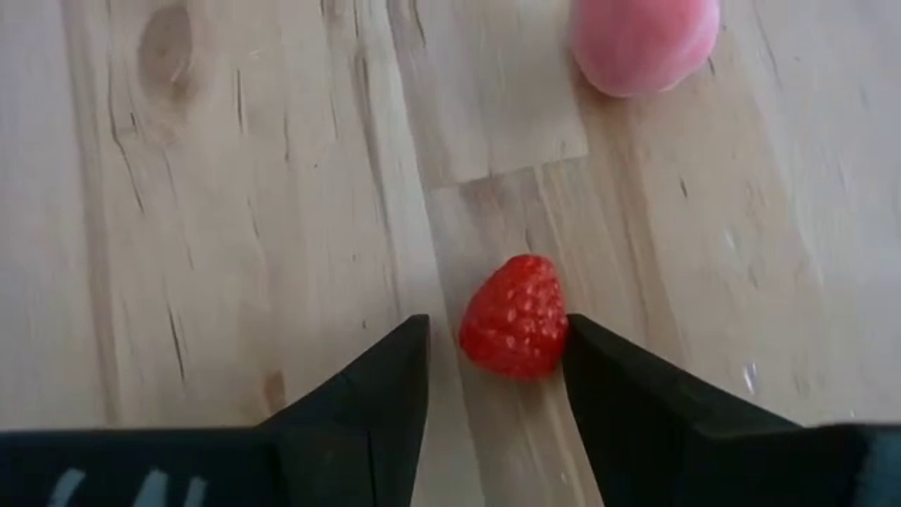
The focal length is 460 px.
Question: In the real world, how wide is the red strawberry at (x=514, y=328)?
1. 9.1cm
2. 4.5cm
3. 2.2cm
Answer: 3

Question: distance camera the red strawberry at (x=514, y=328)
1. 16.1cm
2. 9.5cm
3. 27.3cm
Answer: 2

